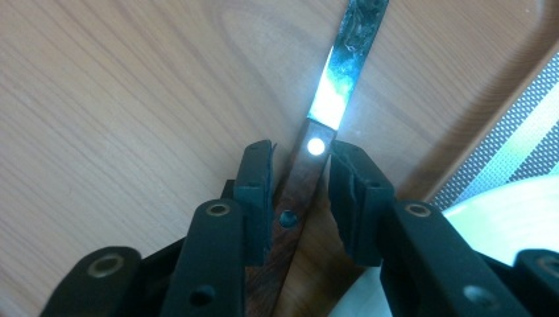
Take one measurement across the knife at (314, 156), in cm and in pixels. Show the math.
Actual size ≈ 1.1 cm
Edges: (294, 149), (326, 161)
Size in the image = √((326 - 294)² + (161 - 149)²) = 34 px
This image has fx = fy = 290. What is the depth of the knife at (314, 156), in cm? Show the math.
Depth = focal length · actual size / size in the image = 290 · 1.1 / 34 = 9.4 cm
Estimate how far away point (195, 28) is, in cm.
11.5
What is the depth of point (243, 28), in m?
0.117
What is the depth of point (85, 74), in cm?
11.1
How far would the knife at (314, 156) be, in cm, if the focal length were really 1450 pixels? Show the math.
Depth = focal length · actual size / size in the image = 1450 · 1.1 / 34 = 46.9 cm
